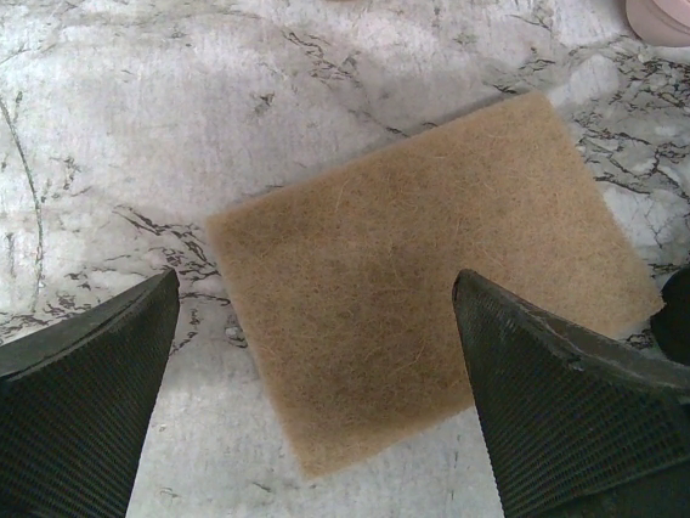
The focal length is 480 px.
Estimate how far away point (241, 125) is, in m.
0.197
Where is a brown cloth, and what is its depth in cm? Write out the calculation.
Position in the image: (340, 263)
Opposite edges: (254, 352), (603, 202)
Span in the image = √((603 - 254)² + (352 - 202)²) = 380 px
True span ≈ 15.3 cm
Depth = focal length · true span / span in the image = 480 · 15.3 / 380 = 19.3 cm
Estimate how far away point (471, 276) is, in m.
0.136
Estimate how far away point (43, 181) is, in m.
0.186
